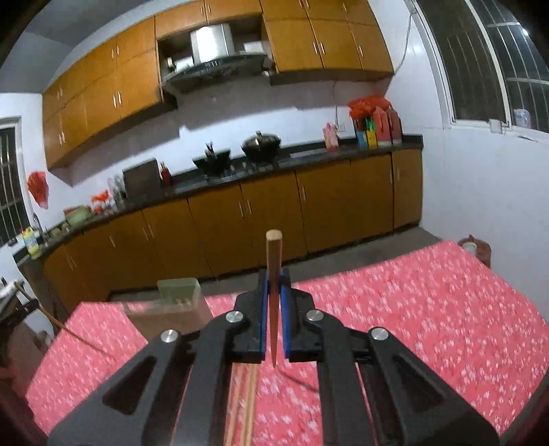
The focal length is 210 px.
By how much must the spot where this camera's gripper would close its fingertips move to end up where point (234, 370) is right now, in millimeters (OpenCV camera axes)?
(-65, 204, 151)

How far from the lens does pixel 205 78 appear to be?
1.35m

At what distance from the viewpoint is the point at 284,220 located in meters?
1.49

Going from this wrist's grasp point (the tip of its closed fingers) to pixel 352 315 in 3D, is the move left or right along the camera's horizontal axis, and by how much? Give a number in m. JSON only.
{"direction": "right", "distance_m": 0.147}

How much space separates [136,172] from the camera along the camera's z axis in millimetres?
1693

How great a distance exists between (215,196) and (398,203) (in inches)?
57.08

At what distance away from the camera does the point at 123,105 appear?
1.19m

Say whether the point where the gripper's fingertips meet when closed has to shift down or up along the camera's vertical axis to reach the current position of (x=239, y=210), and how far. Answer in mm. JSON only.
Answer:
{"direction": "up", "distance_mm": 129}

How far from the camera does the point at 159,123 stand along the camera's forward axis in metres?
1.62

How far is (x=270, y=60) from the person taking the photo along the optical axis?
1270 mm

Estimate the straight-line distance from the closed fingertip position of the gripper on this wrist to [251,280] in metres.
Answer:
1.48

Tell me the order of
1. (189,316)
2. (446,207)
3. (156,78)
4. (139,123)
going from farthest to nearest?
(139,123) → (446,207) → (156,78) → (189,316)

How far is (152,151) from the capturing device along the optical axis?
1695 mm

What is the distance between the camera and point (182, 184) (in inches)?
62.05

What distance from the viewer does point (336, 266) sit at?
1.50 metres

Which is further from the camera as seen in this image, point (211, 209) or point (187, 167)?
point (187, 167)

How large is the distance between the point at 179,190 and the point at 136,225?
43.8 cm

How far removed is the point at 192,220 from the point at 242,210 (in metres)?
0.36

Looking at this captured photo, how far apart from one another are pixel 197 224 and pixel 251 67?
132.1 cm

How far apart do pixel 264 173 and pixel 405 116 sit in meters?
1.44

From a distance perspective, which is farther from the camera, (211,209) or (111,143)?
(111,143)

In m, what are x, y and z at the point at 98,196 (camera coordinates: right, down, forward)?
(-1.852, -0.294, 1.647)

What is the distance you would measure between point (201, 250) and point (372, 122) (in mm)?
1830

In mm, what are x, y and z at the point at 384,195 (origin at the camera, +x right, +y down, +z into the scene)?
(883, -230, 1515)

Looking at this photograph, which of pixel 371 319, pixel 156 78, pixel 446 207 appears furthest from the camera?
pixel 446 207

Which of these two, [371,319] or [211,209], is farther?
[211,209]

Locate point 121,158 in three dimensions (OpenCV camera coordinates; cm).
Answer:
(-154.7, -66.3, 166.2)
